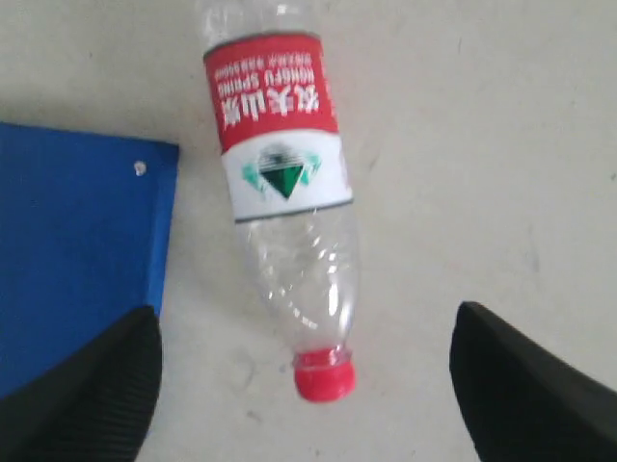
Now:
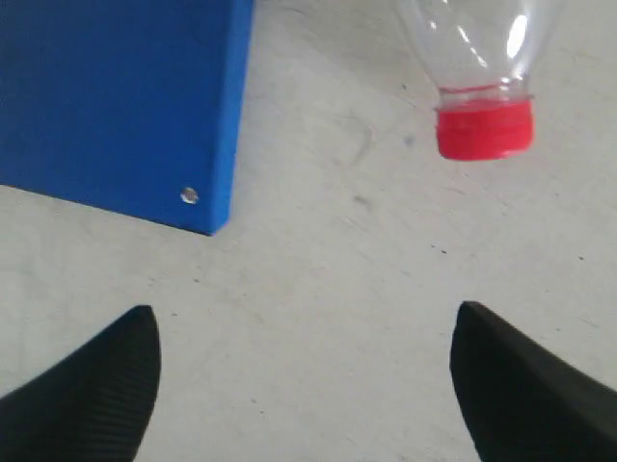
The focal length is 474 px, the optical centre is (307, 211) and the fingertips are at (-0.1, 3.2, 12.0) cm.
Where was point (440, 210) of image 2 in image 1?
[310, 420]
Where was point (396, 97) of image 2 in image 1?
[271, 338]
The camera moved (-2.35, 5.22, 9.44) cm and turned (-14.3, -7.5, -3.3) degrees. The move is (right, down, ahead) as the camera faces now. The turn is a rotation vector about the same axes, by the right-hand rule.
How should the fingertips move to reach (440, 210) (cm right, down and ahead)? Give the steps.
In image 1: (310, 420)
Lens distortion: small
With the camera's turn undone = (310, 420) rotated by (14.3, 7.5, 3.3) degrees = (362, 293)
Shift in y = 293 − 210 = 83 px
Pixels from centre = 293 − 211 = 82 px
Depth = (focal length × move down − pixels from centre × move ahead) / shift = (474 × 5.22 − 82 × 9.44) / 83 = (2474.28 − 774.08) / 83 = 1700.2 / 83 = 20.5 cm
Right of the camera = (x − centre x) × depth / focal length = (440 − 307) × 20.5 / 474 = 5.8 cm
Down from the camera = (y − centre y) × depth / focal length = (210 − 211) × 20.5 / 474 = 0.0 cm
Offset = (right, down, depth) − fingertips = (5.8, 0.0, 20.5) − (-0.1, 3.2, 12.0) = (5.9, -3.2, 8.5) cm
Between the fingers? no
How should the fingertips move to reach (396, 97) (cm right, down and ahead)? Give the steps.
In image 1: (271, 338)
Lens distortion: small
With the camera's turn undone = (271, 338) rotated by (14.3, 7.5, 3.3) degrees = (330, 216)
Shift in y = 216 − 97 = 119 px
Pixels from centre = 216 − 211 = 5 px
Depth = (focal length × move down − pixels from centre × move ahead) / shift = (474 × 5.22 − 5 × 9.44) / 119 = (2474.28 − 47.2) / 119 = 2427.08 / 119 = 20.4 cm
Right of the camera = (x − centre x) × depth / focal length = (396 − 307) × 20.4 / 474 = 3.8 cm
Down from the camera = (y − centre y) × depth / focal length = (97 − 211) × 20.4 / 474 = -4.9 cm
Offset = (right, down, depth) − fingertips = (3.8, -4.9, 20.4) − (-0.1, 3.2, 12.0) = (3.9, -8.1, 8.4) cm
Between the fingers? no
